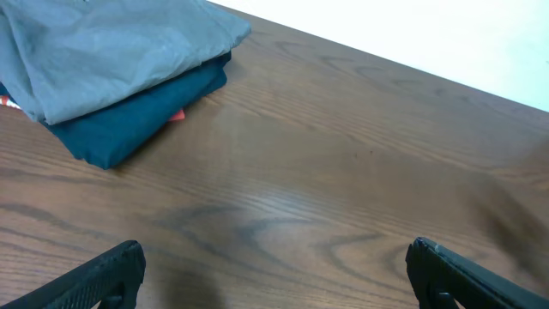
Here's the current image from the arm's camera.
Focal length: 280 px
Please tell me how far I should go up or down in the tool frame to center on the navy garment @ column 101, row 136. Down by 43 mm.
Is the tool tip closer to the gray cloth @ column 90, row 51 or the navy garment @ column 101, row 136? The navy garment.
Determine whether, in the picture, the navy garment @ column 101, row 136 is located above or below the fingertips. Above.
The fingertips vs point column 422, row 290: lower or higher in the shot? Higher.
